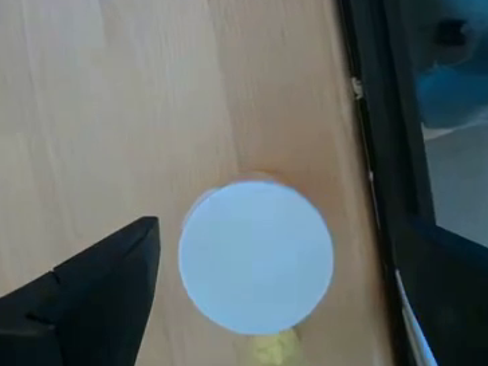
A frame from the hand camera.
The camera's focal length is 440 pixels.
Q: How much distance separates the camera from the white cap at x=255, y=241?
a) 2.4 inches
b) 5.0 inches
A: b
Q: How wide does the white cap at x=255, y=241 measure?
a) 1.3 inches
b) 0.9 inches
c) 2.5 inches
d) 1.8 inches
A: d
